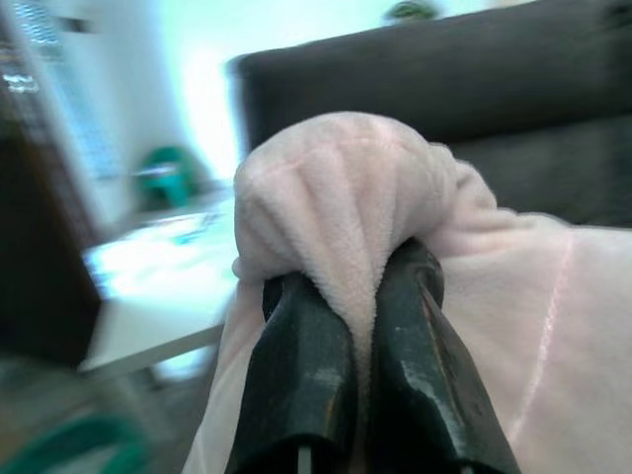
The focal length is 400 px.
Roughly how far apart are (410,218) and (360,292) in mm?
22

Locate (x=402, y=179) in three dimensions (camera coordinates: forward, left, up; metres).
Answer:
(0.076, -0.016, 0.010)

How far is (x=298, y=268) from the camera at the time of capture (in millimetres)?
71

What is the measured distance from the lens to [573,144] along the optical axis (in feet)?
2.539

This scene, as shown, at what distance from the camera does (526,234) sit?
11.8cm

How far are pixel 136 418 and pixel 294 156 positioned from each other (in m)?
1.141

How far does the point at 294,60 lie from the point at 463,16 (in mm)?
337

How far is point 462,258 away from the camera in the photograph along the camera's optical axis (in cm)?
10.7

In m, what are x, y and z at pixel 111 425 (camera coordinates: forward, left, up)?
(0.861, 0.446, -0.417)

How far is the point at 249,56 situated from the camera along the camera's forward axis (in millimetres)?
768

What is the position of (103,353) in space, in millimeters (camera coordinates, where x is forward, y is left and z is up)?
(931, 500, -282)

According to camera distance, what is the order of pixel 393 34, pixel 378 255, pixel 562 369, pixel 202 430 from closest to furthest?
pixel 378 255
pixel 562 369
pixel 202 430
pixel 393 34

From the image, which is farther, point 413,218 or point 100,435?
point 100,435

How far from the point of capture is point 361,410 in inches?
2.50

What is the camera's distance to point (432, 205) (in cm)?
8.7

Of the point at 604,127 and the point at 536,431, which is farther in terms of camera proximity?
the point at 604,127

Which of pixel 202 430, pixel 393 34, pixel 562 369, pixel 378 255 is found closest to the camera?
pixel 378 255

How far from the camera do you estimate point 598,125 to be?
2.560ft

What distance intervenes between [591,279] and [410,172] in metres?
0.066

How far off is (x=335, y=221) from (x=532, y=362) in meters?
0.062

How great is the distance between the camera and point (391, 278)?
0.224 ft

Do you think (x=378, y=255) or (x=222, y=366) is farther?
(x=222, y=366)
